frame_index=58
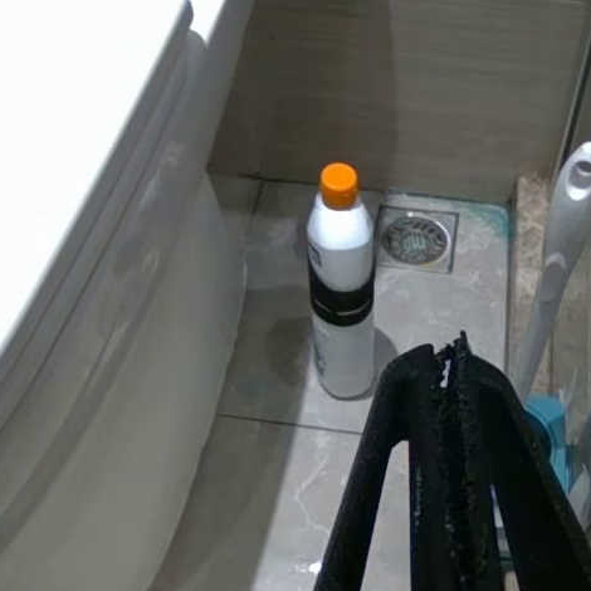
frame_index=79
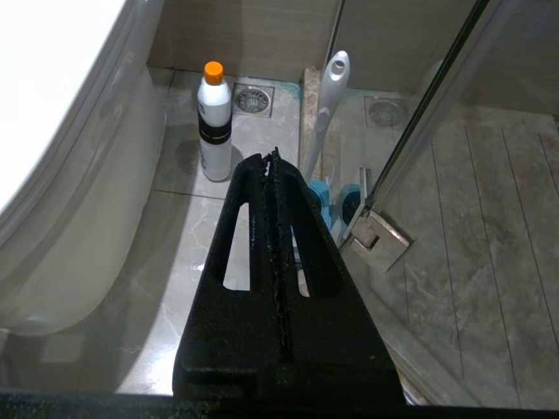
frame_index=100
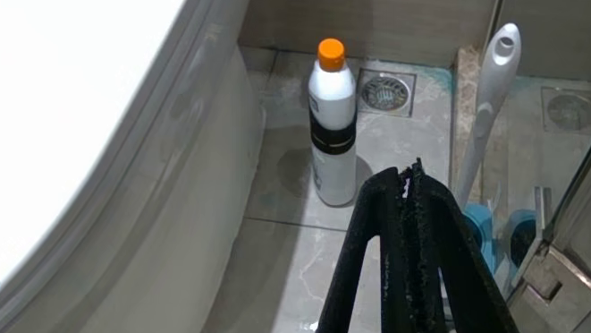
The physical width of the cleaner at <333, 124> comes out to 6.2 centimetres.
